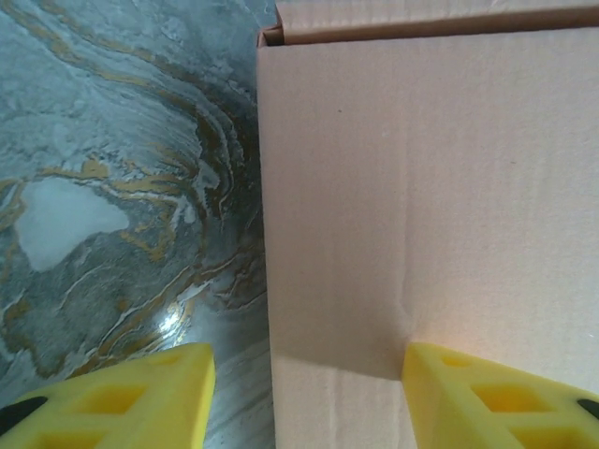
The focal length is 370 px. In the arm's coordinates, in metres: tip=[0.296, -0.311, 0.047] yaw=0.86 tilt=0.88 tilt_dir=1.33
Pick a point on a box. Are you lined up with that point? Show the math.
Box: pixel (431, 153)
Where the gripper would land if lowered straight down: (300, 359)
Gap right in the image ~ 0.012 m
Gap up in the image ~ 0.051 m
Image right, in the arm's axes = (cos(yaw), sin(yaw)) = (cos(0.86), sin(0.86)) = (0.652, 0.758)
Image up, in the arm's axes = (-sin(yaw), cos(yaw)) = (-0.758, 0.652)
Move = gap right * image right + gap up * image up = 0.012 * (0.652, 0.758) + 0.051 * (-0.758, 0.652) = (-0.031, 0.042) m
Target = tip + move = (0.296, -0.311) + (-0.031, 0.042) = (0.265, -0.269) m
Distance to move = sqrt((-0.031)**2 + 0.042**2) = 0.052 m
Lined up (within 0.02 m)? 0.052 >= 0.02, so no
